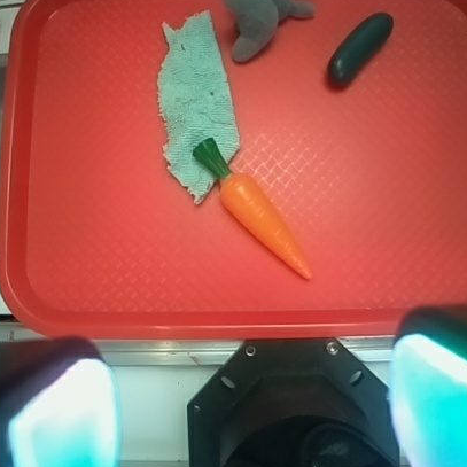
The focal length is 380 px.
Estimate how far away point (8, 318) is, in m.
0.292
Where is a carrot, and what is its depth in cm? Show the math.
Position in the image: (264, 217)
Endpoints: (198, 144), (310, 278)
Apparent span = √((310 − 198)² + (278 − 144)²) = 175 px
Actual span ≈ 12.8 cm
Distance from the camera = focal length × actual span / apparent span = 380 × 12.8 / 175 = 27.8 cm
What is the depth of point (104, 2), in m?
0.307
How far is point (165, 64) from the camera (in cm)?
29.9
